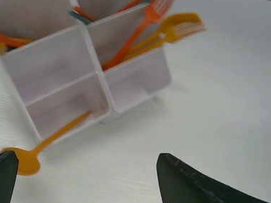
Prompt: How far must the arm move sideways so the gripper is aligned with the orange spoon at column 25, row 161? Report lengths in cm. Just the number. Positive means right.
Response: -6.3

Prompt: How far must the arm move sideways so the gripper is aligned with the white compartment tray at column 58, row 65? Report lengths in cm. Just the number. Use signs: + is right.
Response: -4.8

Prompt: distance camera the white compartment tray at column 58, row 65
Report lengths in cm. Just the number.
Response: 37.8

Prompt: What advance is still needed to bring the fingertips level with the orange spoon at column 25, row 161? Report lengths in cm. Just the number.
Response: 6.1

